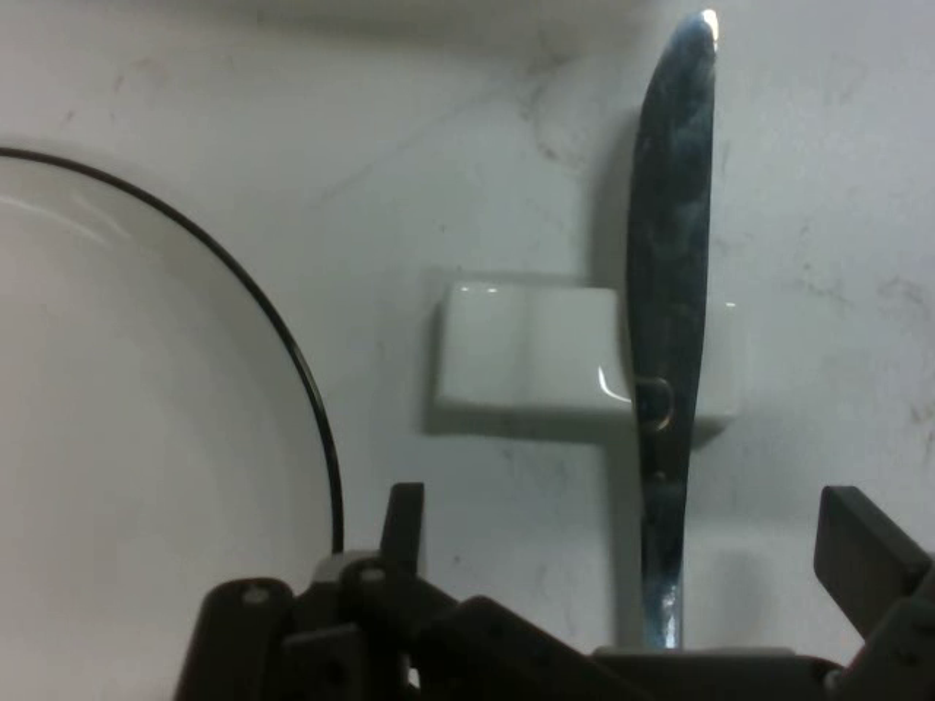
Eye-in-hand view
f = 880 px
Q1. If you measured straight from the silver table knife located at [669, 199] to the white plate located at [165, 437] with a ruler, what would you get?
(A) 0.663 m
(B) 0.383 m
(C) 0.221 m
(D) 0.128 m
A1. D

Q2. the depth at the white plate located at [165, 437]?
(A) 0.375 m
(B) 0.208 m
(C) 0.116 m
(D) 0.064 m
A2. B

